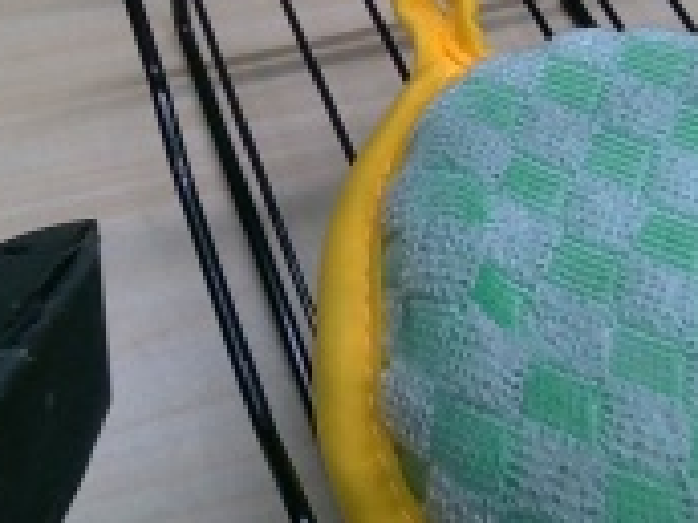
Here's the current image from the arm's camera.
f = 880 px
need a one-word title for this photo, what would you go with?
Checkered
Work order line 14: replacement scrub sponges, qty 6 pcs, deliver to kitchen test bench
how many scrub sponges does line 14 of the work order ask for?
Line 14 asks for 6 pcs.
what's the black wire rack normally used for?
holding or drying kitchen items
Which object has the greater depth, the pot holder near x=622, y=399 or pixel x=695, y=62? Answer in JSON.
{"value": "pixel x=695, y=62"}
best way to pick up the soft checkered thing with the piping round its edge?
Pinch it by the fabric loop at the top or by its piped edge, and lift it clear of the wires.
